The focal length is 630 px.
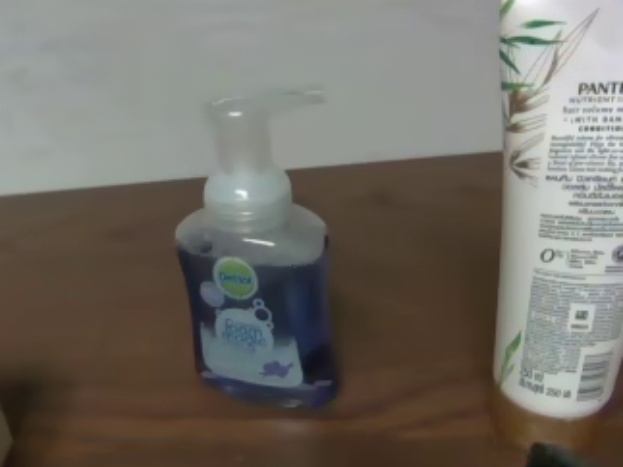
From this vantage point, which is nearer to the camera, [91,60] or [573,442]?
[573,442]

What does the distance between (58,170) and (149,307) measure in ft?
0.81

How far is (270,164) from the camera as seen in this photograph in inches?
11.34

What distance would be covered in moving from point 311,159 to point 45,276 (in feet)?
0.91

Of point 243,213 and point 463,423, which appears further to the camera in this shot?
point 463,423

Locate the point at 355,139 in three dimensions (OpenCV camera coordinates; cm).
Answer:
(3.9, -8.8, 61.0)

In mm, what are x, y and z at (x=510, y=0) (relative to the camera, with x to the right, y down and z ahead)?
(68, -81, 237)

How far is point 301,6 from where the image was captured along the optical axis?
546 millimetres

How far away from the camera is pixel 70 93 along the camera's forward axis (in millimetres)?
560

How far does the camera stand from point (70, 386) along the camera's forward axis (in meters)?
0.36

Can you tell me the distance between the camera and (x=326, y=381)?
336 millimetres

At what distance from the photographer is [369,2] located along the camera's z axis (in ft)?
1.81

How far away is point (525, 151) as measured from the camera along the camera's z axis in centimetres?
25.5

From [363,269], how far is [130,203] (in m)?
0.24

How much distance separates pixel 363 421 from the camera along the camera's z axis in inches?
12.99

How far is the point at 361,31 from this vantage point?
1.845ft

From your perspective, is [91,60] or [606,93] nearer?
[606,93]

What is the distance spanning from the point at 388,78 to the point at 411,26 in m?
0.05

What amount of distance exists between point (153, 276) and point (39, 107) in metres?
0.23

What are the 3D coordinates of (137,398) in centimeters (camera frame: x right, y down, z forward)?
(-10.0, 9.5, 34.5)

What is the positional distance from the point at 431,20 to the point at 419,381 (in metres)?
0.34

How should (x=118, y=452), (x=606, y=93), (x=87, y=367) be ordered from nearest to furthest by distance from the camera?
(x=606, y=93)
(x=118, y=452)
(x=87, y=367)

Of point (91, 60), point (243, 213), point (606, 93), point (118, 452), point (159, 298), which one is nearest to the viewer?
point (606, 93)
